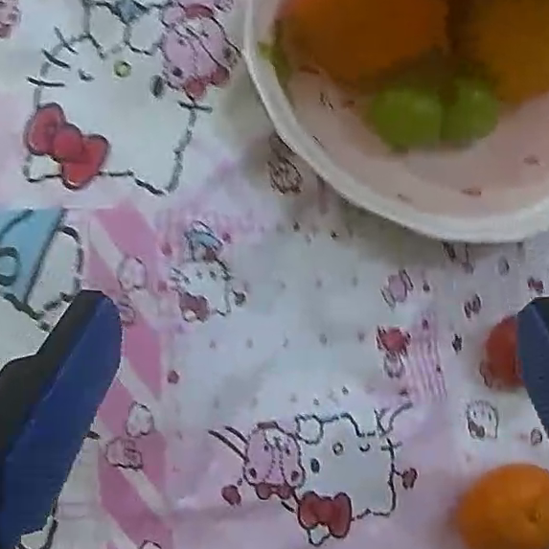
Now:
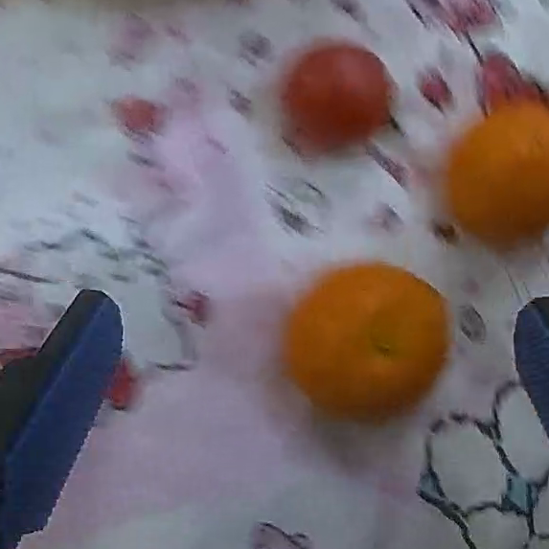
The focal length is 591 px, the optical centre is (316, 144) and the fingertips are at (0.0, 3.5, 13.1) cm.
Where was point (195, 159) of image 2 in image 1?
[424, 378]
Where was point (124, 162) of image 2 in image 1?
[377, 370]
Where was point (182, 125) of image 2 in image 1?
[419, 353]
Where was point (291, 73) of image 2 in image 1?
[492, 329]
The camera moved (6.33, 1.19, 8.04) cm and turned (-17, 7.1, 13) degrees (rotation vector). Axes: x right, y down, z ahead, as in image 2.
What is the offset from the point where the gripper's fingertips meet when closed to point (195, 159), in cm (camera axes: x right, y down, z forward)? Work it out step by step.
Match in image 1: (424, 378)
Lens distortion: too large to triangulate
Depth by eye ≈ 17.1 cm
Right of the camera = (x - centre x) · depth / focal length = (195 - 316) · 17.1 / 591 = -3.5 cm
Down from the camera = (y - centre y) · depth / focal length = (159 - 144) · 17.1 / 591 = 0.4 cm
Offset = (right, down, depth) - fingertips = (-3.5, 0.4, 17.1) - (0.0, 3.5, 13.1) = (-3.5, -3.1, 4.0) cm
Between the fingers? no
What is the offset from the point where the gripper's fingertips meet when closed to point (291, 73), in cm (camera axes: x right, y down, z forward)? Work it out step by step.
Match in image 1: (492, 329)
Lens distortion: too large to triangulate
Depth by eye ≈ 17.3 cm
Right of the camera = (x - centre x) · depth / focal length = (291 - 316) · 17.3 / 591 = -0.7 cm
Down from the camera = (y - centre y) · depth / focal length = (73 - 144) · 17.3 / 591 = -2.1 cm
Offset = (right, down, depth) - fingertips = (-0.7, -2.1, 17.3) - (0.0, 3.5, 13.1) = (-0.7, -5.6, 4.2) cm
Between the fingers? no
